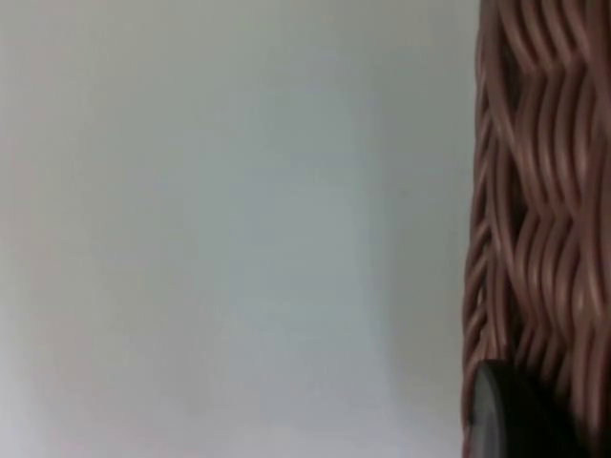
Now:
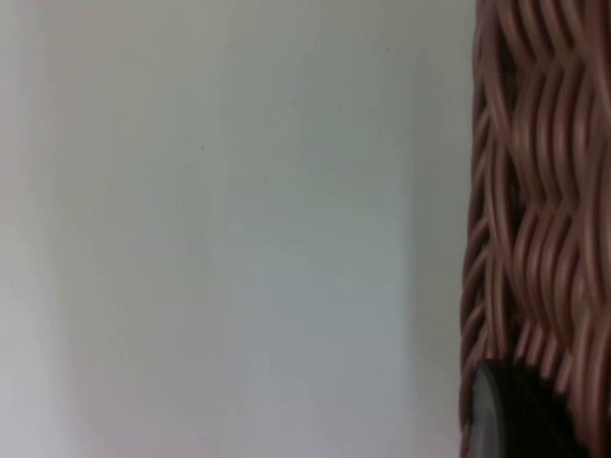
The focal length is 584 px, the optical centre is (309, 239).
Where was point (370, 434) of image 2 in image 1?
out of view
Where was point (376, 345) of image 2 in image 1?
out of view
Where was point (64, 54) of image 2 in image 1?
out of view
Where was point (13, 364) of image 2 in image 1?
out of view
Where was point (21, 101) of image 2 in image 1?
out of view
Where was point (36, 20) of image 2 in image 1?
out of view
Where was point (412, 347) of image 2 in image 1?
out of view
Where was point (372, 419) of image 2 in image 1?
out of view
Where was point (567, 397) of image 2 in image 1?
on the gripper
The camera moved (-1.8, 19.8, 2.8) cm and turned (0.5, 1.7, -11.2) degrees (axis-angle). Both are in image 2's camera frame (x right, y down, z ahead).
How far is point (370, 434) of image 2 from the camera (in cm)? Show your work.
Match in image 1: out of view, so can't triangulate
Depth by eye ~ 29.3 cm
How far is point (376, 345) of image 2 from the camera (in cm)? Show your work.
Match in image 1: out of view, so can't triangulate
Depth by eye ~ 28.7 cm
